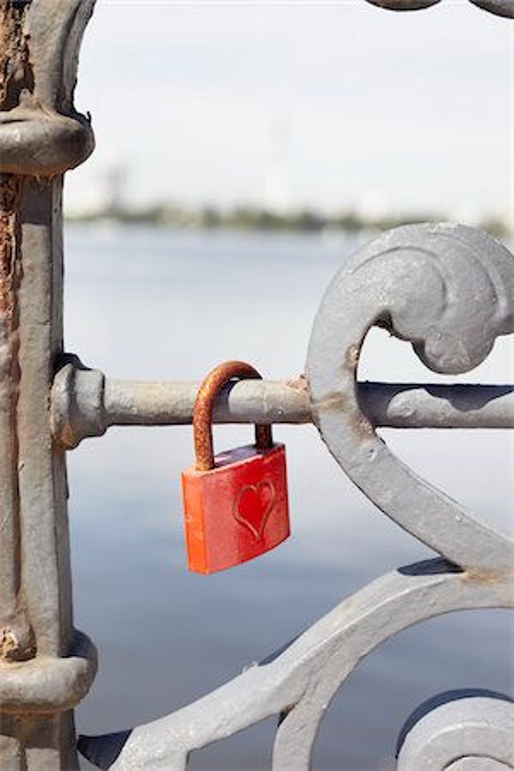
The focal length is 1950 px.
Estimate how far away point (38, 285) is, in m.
0.651
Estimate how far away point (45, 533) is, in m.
0.659
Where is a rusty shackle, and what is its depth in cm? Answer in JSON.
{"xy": [208, 410], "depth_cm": 64.5}
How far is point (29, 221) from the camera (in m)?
0.649
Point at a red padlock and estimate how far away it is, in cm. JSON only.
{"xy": [232, 487], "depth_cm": 65.8}
